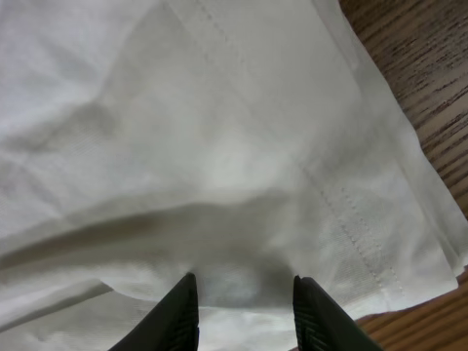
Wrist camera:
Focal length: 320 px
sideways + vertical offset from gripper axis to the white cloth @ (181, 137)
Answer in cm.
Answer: To line the gripper up with the white cloth @ (181, 137) in its own frame, it should move 2.4 centimeters left and 3.9 centimeters up.
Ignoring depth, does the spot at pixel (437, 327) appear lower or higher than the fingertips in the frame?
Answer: The spot at pixel (437, 327) is lower in the frame.
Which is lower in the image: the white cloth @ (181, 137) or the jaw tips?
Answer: The jaw tips are lower in the image.
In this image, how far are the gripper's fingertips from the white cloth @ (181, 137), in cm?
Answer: The Euclidean distance from the gripper fingertips to the white cloth is 5.3 centimeters.
